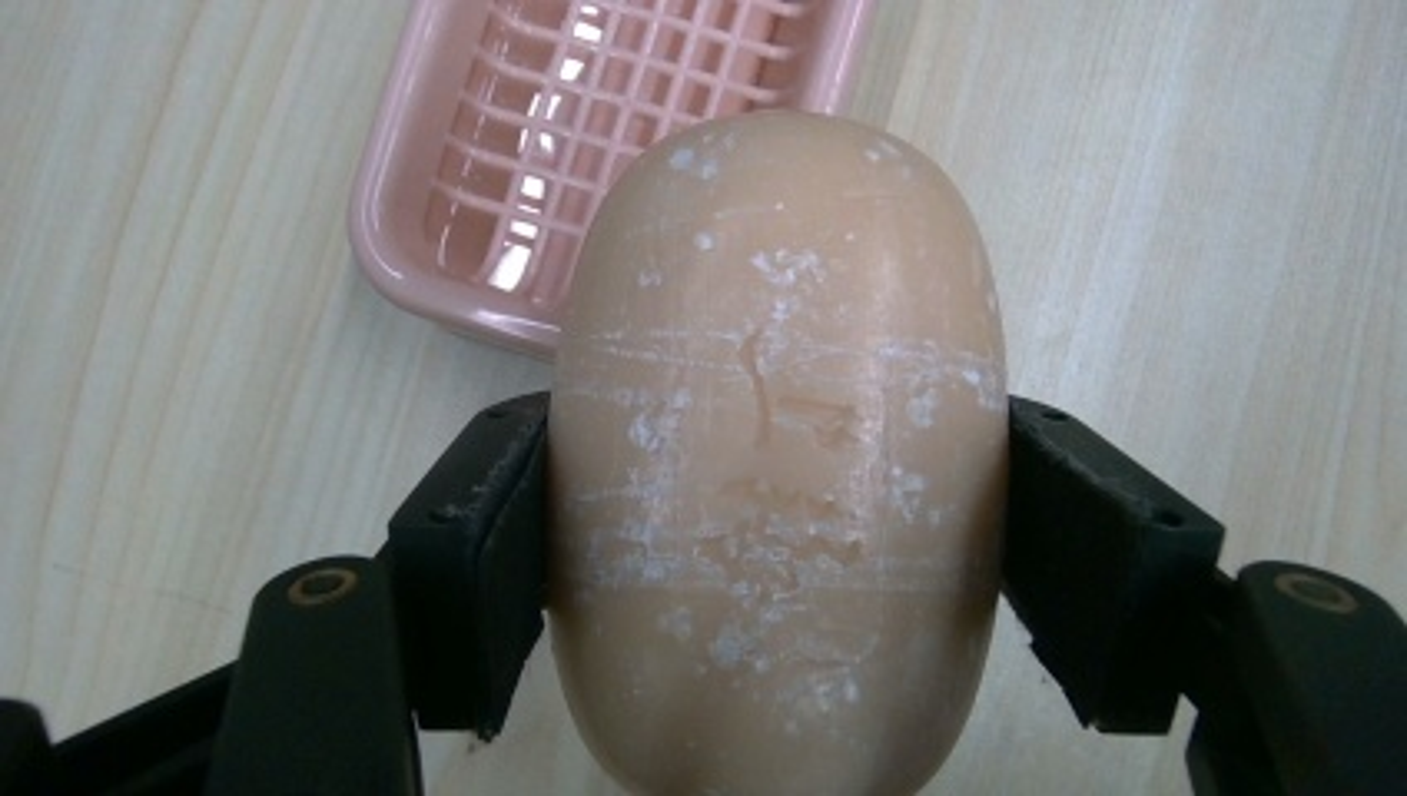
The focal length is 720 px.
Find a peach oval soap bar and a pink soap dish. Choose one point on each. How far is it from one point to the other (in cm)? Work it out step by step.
Peach oval soap bar: pixel (778, 419), depth ≈ 7.3 cm
Pink soap dish: pixel (539, 87), depth ≈ 16.0 cm
Difference in the image plane ≈ 8.4 cm
Depth difference = 16.0 − 7.3 = 8.7 cm
Distance = √(difference in the image plane² + depth difference²) = √(8.4² + 8.7²) = 12.1 cm
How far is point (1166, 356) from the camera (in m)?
0.162
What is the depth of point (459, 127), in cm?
15.3
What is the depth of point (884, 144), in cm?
8.4
